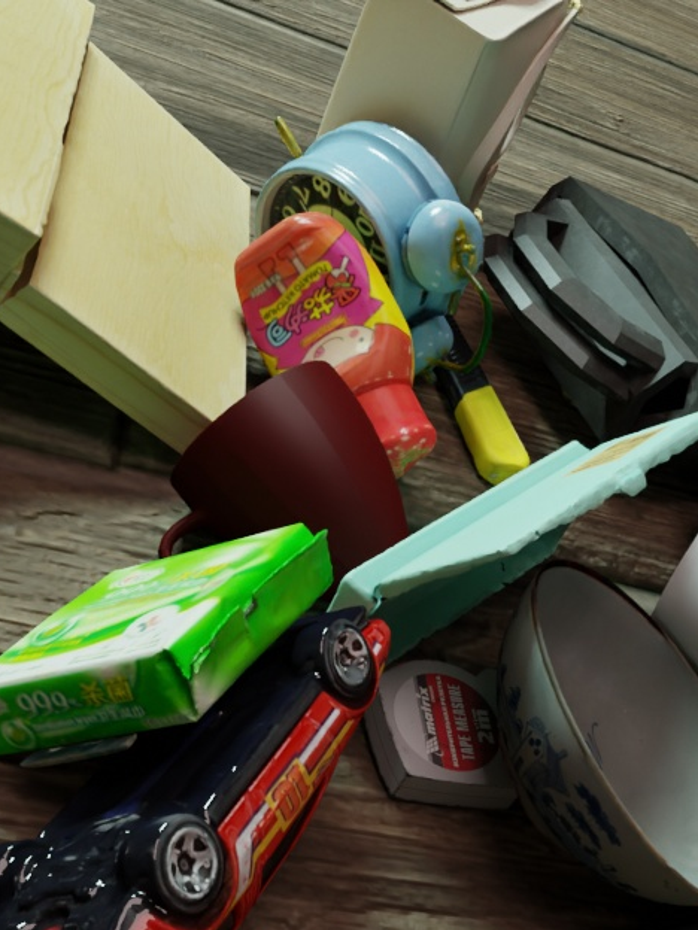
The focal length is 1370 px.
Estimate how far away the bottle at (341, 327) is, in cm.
68.1
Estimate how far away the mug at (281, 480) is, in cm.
58.7
